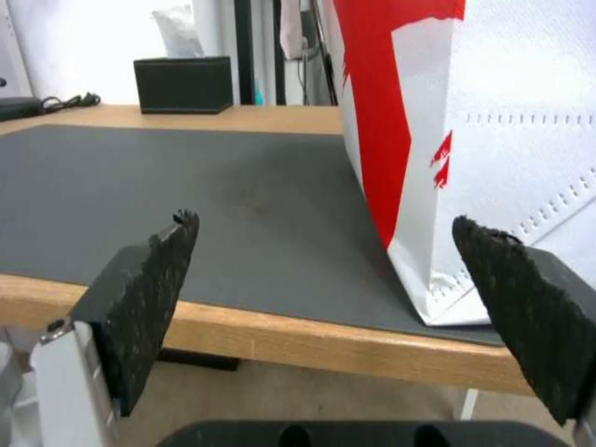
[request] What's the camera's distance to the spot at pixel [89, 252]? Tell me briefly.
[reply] The spot at pixel [89, 252] is at a depth of 27.3 cm.
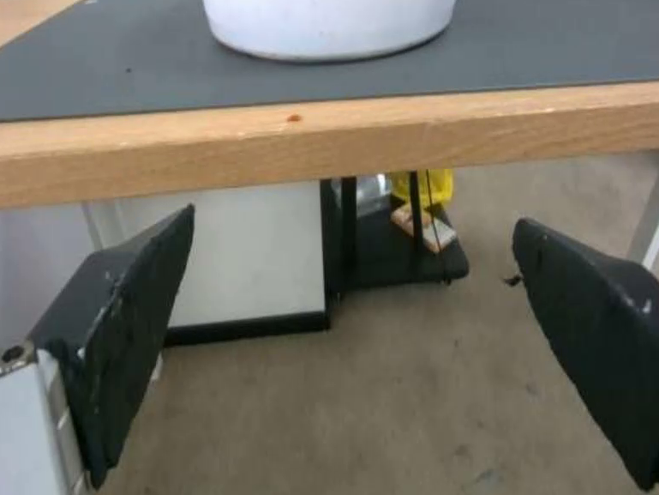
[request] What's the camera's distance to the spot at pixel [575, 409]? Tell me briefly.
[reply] The spot at pixel [575, 409] is at a depth of 98.0 cm.
